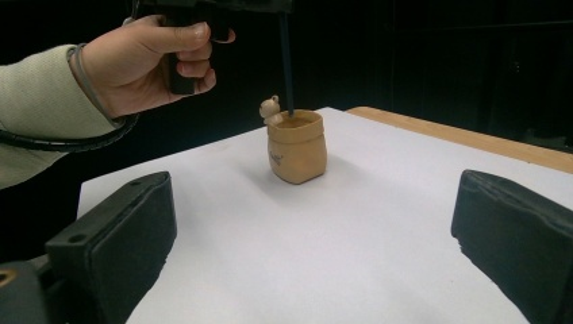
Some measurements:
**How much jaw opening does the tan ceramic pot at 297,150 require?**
It's about 7cm across.

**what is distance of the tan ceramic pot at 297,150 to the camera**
It's about 36cm away.

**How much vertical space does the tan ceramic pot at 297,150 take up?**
It stands 8cm high.

